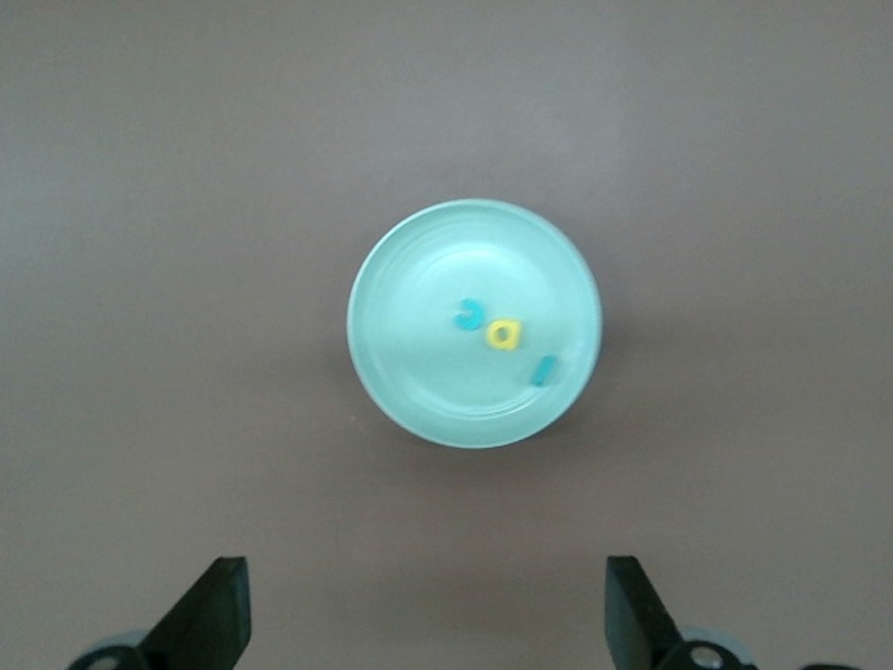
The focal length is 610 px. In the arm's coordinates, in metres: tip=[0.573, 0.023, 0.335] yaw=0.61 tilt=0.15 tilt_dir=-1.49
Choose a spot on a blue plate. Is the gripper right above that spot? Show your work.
Blue plate: pixel (474, 309)
Where the gripper would land: (486, 327)
Gap right in the image ≈ -0.009 m
Gap up in the image ≈ 0.015 m
Image right, in the arm's axes = (cos(yaw), sin(yaw)) = (cos(0.61), sin(0.61)) = (0.820, 0.573)
Image up, in the arm's axes = (-sin(yaw), cos(yaw)) = (-0.573, 0.820)
Move = gap right * image right + gap up * image up = -0.009 * (0.820, 0.573) + 0.015 * (-0.573, 0.820) = (-0.016, 0.007) m
New position = tip + move = (0.573, 0.023) + (-0.016, 0.007) = (0.557, 0.030) m
Length of the move = sqrt((-0.016)^2 + 0.007^2) = 0.017 m
Lined up (within 0.02 m)? 0.017 < 0.02, so yes
